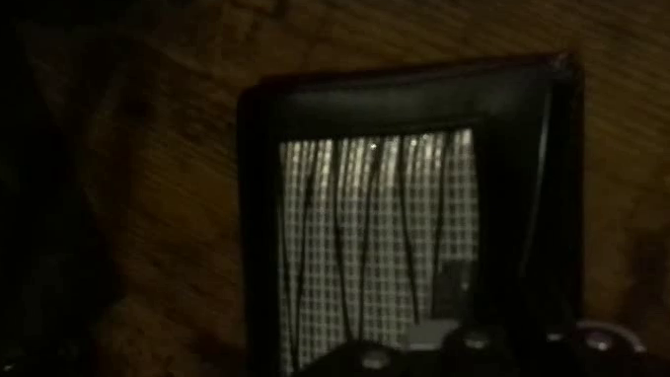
Input: What's the depth to the spot at pixel (137,138)? Reply in plain English.
Output: In this image, the depth of the spot at pixel (137,138) is roughly 9.5 inches.
Input: Check: the spot at pixel (287,53) nearer than 10 inches to camera?
Output: yep
Input: How much farther off is the spot at pixel (29,49) than the spot at pixel (655,2)? Reply in plain English.
Output: Seen from the camera, the spot at pixel (29,49) lies further off than the spot at pixel (655,2) by about 3.3 inches.
